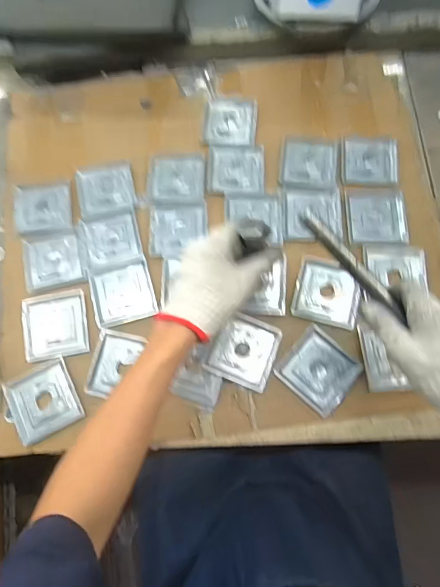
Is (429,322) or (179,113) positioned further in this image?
(179,113)

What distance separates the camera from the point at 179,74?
676 mm

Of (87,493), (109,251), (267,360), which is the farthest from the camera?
(109,251)

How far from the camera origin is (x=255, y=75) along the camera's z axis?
2.194ft

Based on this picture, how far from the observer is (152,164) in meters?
0.621

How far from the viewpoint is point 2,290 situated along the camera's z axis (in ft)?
1.868

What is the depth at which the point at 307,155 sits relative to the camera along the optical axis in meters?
0.622

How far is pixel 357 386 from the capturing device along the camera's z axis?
512mm

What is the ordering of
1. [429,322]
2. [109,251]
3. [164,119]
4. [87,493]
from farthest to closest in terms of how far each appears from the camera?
[164,119]
[109,251]
[429,322]
[87,493]

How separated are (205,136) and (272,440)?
1.615ft

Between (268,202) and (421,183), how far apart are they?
25.5cm

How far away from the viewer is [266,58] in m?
0.677

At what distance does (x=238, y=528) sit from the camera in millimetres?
483

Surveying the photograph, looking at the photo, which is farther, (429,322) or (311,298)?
(311,298)

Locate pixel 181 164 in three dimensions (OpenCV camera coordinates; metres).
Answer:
(-0.063, -0.214, 0.620)

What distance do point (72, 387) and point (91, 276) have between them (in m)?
0.164

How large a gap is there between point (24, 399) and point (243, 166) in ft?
1.586

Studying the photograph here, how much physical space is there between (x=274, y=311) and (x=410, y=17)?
1.994 ft

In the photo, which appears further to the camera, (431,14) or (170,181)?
(431,14)

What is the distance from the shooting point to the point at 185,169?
2.023 ft

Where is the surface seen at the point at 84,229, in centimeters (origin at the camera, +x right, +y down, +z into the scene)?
(-21.5, -10.1, 59.2)

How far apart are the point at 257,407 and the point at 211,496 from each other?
133mm

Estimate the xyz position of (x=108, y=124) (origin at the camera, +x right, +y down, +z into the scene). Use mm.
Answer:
(-192, -291, 646)
